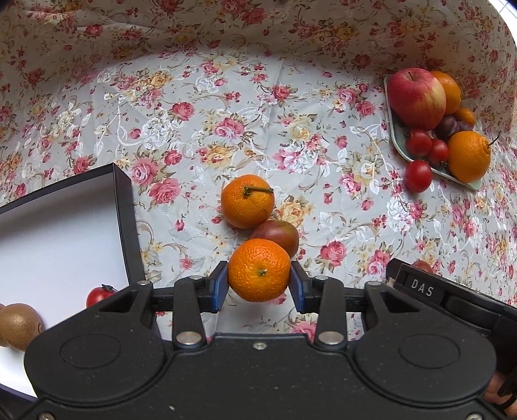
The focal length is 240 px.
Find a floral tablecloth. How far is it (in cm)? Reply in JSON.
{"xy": [258, 106], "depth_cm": 23.3}
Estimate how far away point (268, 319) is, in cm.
18.6
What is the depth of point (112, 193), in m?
0.188
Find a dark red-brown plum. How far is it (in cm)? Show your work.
Location: (279, 233)
Endpoints: (258, 226), (299, 244)
Size in the image = √((299 − 258)² + (244 − 226)²) = 45 px
Physical size ≈ 3.4 cm
Distance from the camera = focal length × physical size / size in the image = 240 × 3.4 / 45 = 18.1 cm
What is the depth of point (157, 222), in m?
0.195
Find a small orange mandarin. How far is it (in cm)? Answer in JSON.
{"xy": [258, 270], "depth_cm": 12.8}
